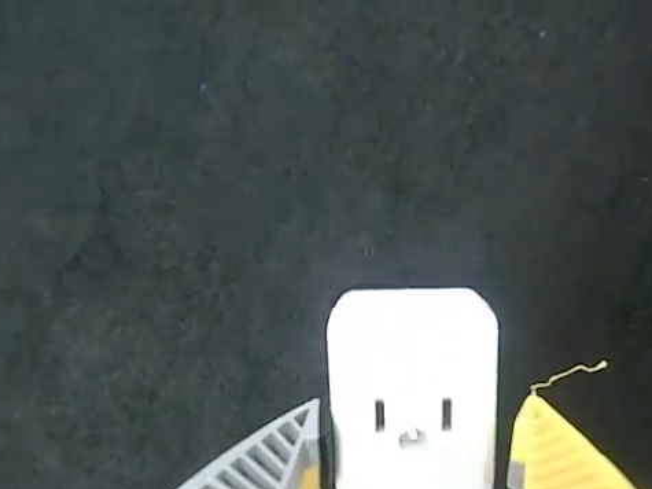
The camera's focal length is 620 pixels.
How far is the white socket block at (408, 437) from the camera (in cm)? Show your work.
Physical size ~ 2.8 cm
Edge pixels: (335, 437), (494, 437)
Apparent size = 494 - 335 = 159 px
Distance = focal length * physical size / apparent size = 620 * 2.8 / 159 = 10.9 cm
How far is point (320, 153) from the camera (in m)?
0.120
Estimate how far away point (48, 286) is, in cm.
12.7
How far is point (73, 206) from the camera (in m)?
0.124
